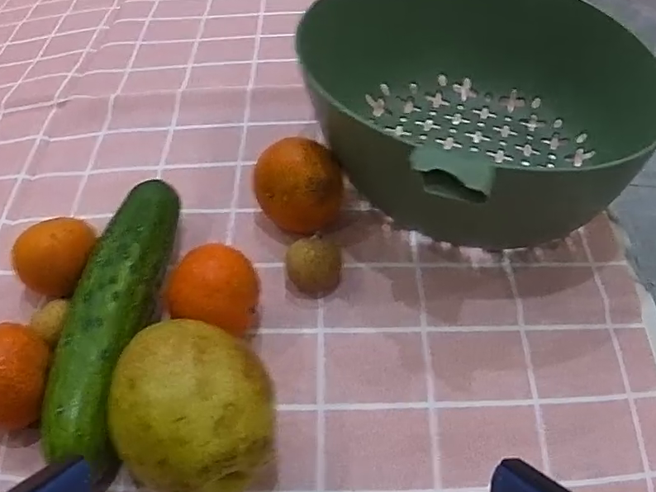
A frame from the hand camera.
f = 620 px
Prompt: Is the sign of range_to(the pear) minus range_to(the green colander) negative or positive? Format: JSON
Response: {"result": "negative"}

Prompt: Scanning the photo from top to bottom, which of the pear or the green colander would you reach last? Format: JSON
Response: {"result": "the pear"}

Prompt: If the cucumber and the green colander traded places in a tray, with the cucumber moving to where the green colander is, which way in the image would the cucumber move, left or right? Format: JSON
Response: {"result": "right"}

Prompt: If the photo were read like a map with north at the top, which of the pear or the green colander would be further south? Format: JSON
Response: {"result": "the pear"}

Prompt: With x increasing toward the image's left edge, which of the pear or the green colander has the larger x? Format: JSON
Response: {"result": "the pear"}

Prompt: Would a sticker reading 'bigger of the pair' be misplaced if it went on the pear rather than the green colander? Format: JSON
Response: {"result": "yes"}

